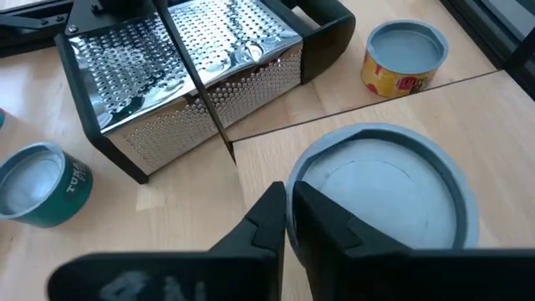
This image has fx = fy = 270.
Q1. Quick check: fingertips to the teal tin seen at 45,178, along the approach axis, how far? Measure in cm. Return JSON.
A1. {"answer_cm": 9.8}

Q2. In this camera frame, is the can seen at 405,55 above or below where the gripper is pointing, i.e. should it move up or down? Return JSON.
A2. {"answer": "up"}

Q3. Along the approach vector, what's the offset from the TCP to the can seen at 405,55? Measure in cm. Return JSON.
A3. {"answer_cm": 14.7}

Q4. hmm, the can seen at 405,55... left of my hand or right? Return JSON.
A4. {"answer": "right"}

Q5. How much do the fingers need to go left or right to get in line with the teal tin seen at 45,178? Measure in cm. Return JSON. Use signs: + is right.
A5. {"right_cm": -19.0}

